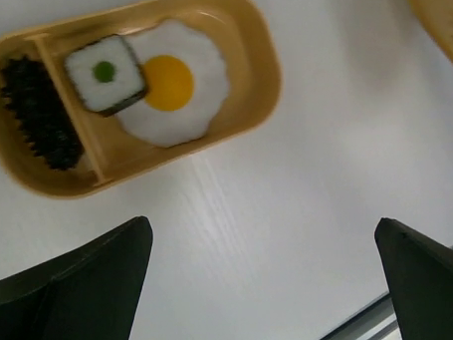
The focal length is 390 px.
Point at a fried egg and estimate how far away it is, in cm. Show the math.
Position in the image: (175, 85)
Endpoints: (167, 146), (181, 23)
Size in pixels = √((181 − 167)² + (146 − 23)²) = 124 px
Real size ≈ 9.0 cm
Depth = focal length × real size / size in pixels = 390 × 9.0 / 124 = 28.3 cm
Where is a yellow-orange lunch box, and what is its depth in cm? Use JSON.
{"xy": [250, 30], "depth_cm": 28.9}
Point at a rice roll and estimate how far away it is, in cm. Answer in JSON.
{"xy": [103, 73], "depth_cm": 24.4}
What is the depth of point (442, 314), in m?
0.10
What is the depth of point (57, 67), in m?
0.23
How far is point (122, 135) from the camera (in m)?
0.28
